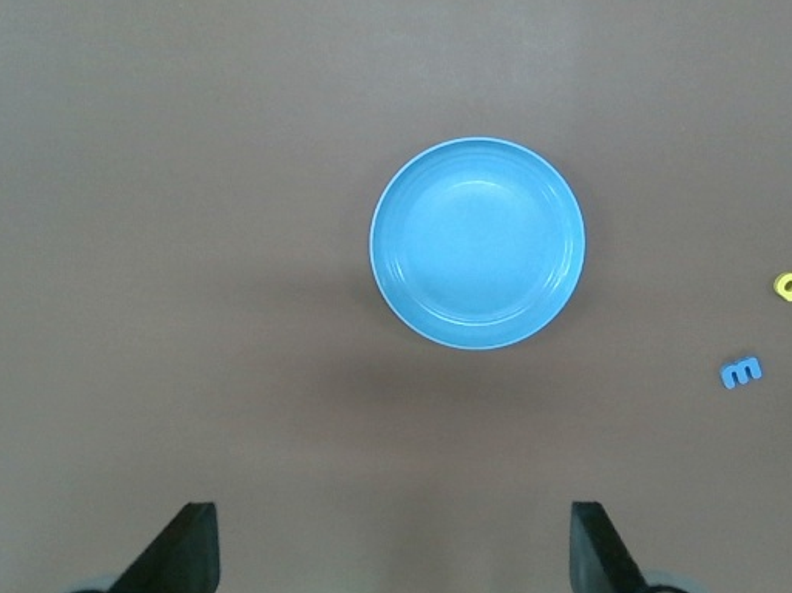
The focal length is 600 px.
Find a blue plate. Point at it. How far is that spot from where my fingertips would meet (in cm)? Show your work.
Where the fingertips would meet: at (396, 515), depth ~ 16.4 cm
Blue plate: at (477, 244), depth ~ 56.8 cm
Forward = object depth - fingertip depth = 56.8 - 16.4 = 40.4 cm
Right of the fingertips ~ 5.2 cm
Down from the fingertips ~ -10.4 cm
Straight-line distance = sqrt(forward**2 + right**2 + down**2) = sqrt(40.4**2 + 5.2**2 + (-10.4)**2) = 42.0 cm
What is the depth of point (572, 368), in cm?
60.1
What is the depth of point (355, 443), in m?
0.62
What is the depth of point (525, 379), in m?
0.60
